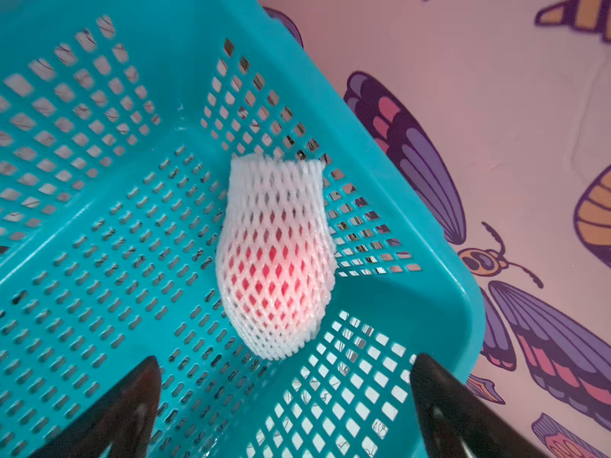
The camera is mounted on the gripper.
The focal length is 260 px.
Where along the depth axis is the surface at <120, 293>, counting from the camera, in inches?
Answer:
6.8 inches.
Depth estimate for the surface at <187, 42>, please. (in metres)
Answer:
0.133 metres.
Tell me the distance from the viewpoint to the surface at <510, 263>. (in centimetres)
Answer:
19.2 centimetres.
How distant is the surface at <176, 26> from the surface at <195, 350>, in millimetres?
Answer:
197 millimetres.
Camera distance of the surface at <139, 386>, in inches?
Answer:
3.1 inches.
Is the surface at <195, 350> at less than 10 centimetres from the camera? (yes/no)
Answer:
No.
